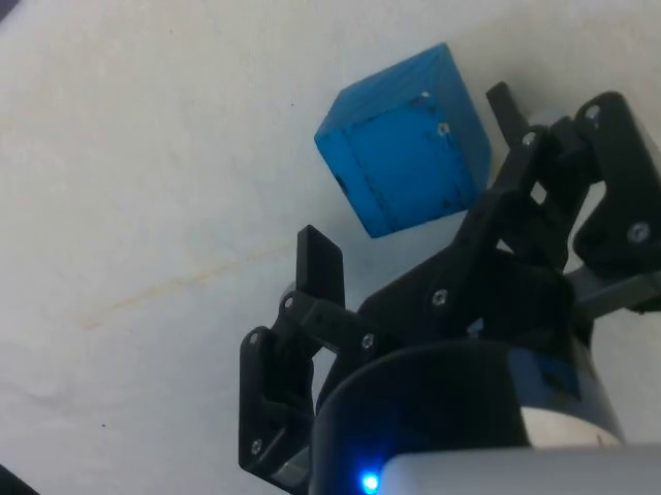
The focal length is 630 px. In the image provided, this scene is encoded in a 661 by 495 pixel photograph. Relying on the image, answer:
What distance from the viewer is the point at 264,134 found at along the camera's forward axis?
0.971 feet

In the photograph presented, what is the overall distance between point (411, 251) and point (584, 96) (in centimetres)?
10.8

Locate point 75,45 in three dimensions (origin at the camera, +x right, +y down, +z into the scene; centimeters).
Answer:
(-11.8, -9.8, 29.2)

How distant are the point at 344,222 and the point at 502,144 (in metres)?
0.086

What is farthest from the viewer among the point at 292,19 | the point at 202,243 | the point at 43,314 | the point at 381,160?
the point at 43,314

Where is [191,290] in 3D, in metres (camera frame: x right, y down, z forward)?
(-0.084, 0.019, 0.374)

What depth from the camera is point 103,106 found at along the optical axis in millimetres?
309

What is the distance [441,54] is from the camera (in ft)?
0.791

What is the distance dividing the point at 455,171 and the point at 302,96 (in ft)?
0.289

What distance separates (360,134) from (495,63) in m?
0.067

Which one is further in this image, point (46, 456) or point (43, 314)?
point (46, 456)

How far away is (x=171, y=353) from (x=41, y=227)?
11.2cm

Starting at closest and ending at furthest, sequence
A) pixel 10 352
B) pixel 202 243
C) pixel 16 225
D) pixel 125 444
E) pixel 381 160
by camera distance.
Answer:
pixel 381 160, pixel 202 243, pixel 16 225, pixel 10 352, pixel 125 444

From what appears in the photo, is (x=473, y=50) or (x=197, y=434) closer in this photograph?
(x=473, y=50)

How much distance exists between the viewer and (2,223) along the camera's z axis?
1.238 feet

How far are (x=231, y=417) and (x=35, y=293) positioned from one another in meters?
0.154

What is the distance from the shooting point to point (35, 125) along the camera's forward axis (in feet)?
1.070

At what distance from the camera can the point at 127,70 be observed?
0.293m

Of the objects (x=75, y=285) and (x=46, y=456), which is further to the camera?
(x=46, y=456)

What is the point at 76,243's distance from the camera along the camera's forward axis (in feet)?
1.223

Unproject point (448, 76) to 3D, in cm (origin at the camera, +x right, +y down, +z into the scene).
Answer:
(4.4, -6.9, 23.9)

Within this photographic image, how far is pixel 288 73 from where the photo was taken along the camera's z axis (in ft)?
0.900

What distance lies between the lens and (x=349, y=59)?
26.4 cm
